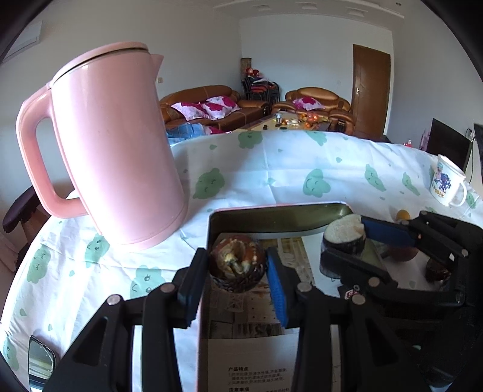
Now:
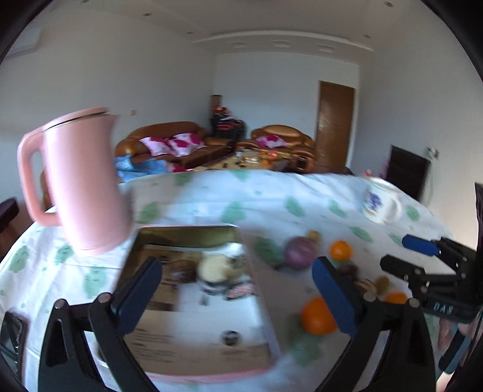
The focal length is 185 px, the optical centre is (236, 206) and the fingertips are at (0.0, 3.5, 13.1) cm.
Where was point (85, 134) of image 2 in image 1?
[118, 77]
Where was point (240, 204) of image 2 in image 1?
[322, 172]
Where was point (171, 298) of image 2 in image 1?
[274, 313]
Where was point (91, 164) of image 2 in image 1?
[128, 119]
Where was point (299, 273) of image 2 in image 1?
[402, 263]
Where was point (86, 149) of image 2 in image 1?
[119, 97]
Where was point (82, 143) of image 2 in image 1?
[113, 90]
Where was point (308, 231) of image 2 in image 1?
[393, 209]
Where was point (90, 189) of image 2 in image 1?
[128, 156]
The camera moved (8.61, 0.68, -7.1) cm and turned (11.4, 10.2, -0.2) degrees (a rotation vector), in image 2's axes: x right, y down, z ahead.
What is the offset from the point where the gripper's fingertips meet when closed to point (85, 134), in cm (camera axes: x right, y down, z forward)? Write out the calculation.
Match in image 1: (118, 77)
Lens distortion: too large to triangulate
Estimated depth ~ 17.8 cm
Right of the camera ~ -20.9 cm
Down from the camera ~ -9.9 cm
Offset = (right, down, depth) - fingertips = (-20.9, -9.9, 17.8) - (0.0, 3.5, 13.1) = (-20.9, -13.4, 4.7) cm
If I closed now, would that point be between the fingertips? no
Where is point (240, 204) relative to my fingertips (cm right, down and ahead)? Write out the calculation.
Match in image 1: (322, 172)
Lens distortion: too large to triangulate
Estimated depth ~ 39.5 cm
Right of the camera = (x - centre x) * depth / focal length = (240 - 236) * 39.5 / 185 = 0.9 cm
Down from the camera = (y - centre y) * depth / focal length = (204 - 206) * 39.5 / 185 = -0.4 cm
Offset = (right, down, depth) - fingertips = (0.9, -0.4, 39.5) - (0.0, 3.5, 13.1) = (0.9, -3.9, 26.4) cm
If I closed now, would that point be between the fingertips? no
